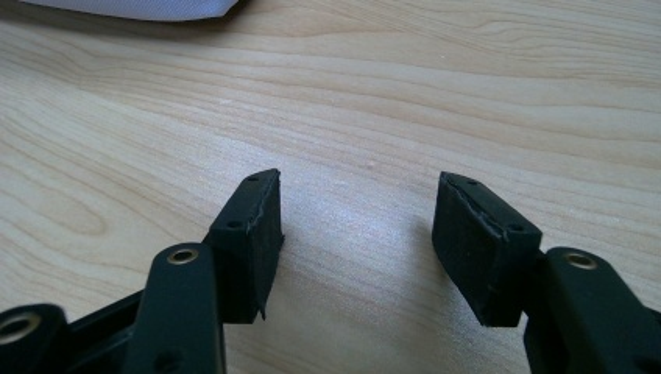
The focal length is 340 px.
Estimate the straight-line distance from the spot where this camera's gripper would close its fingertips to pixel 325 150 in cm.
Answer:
2.7

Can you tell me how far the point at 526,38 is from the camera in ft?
0.52

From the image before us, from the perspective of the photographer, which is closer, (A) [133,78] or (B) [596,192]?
(B) [596,192]

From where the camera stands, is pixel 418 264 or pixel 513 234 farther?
pixel 418 264

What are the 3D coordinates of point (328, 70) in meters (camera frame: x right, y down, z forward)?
(0.000, -0.050, 0.145)

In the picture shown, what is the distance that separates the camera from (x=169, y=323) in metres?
0.05

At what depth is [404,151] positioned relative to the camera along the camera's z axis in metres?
0.12

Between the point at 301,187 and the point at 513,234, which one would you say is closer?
the point at 513,234

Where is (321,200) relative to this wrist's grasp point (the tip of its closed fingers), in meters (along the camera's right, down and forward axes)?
(-0.011, -0.004, 0.002)

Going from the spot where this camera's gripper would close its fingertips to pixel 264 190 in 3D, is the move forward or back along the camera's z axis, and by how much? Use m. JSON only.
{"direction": "back", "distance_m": 0.028}

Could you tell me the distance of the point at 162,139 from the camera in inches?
4.98

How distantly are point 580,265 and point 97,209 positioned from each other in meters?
0.14

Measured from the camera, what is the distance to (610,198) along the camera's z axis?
4.54 inches

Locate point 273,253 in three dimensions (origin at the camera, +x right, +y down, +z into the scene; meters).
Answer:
(-0.014, 0.017, 0.087)

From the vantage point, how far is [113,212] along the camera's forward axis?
112mm

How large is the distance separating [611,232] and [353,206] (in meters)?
0.08

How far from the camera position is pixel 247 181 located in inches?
3.55

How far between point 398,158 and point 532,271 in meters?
0.06

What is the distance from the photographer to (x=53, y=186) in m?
0.12

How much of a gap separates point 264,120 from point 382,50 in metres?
0.06

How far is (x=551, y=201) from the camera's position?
11.5 cm

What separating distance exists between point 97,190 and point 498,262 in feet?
0.41

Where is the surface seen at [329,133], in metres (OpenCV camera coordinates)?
(0.000, -0.021, 0.128)

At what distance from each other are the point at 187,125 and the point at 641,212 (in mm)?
164

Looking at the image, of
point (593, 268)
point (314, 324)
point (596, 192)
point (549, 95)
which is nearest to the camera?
point (593, 268)

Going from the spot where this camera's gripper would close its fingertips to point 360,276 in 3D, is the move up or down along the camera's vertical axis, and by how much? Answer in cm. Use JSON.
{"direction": "down", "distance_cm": 1.8}

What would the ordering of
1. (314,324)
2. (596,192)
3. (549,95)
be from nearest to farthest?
(314,324) < (596,192) < (549,95)
